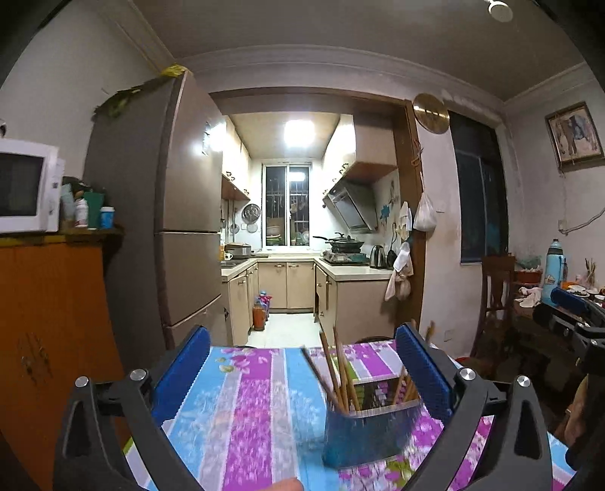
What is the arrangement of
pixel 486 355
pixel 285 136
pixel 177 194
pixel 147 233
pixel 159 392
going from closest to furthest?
1. pixel 159 392
2. pixel 147 233
3. pixel 177 194
4. pixel 486 355
5. pixel 285 136

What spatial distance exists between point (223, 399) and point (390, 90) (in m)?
1.992

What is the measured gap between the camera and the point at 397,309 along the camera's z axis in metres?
1.709

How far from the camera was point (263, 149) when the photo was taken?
301.8 cm

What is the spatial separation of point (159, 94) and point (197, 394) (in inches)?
42.67

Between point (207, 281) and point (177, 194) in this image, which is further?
point (207, 281)

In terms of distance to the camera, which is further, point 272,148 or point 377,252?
point 272,148

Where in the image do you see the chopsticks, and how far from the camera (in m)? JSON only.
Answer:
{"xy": [342, 384], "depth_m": 0.289}

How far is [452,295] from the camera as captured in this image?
1463mm

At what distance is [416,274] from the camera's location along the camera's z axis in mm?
1469

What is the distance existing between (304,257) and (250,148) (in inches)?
66.97

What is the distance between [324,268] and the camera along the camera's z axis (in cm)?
215.6

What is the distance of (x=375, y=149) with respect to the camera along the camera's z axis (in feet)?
5.356

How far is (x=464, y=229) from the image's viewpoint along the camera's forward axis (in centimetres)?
149.5

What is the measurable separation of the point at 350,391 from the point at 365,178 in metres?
2.156

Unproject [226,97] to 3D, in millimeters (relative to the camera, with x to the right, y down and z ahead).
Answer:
(-522, -1107, 1277)

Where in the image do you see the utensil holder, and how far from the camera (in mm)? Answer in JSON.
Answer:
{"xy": [371, 431], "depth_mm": 231}

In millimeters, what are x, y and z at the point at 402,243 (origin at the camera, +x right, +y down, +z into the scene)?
(724, -99, 1559)

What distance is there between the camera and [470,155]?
1.486m
